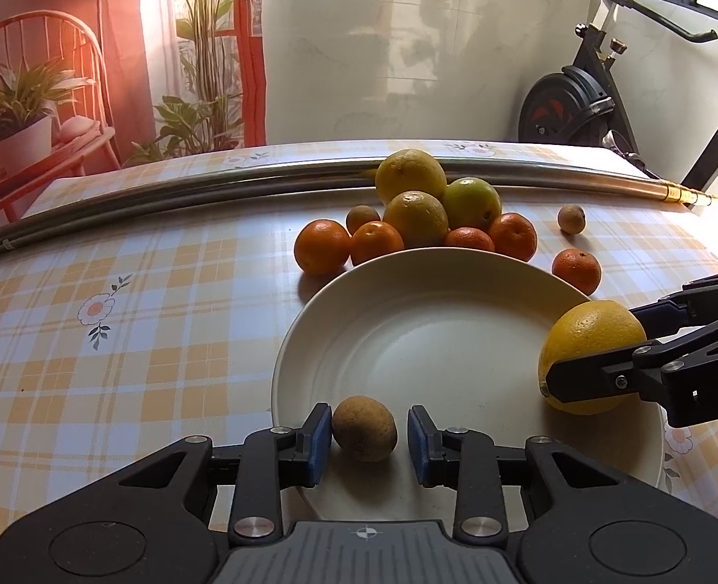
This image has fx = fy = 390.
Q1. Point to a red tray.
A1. No red tray in view.

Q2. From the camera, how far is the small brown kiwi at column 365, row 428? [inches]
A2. 5.4 inches.

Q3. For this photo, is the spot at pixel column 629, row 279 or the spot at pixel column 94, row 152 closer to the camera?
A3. The spot at pixel column 629, row 279.

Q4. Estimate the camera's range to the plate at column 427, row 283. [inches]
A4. 9.1 inches.

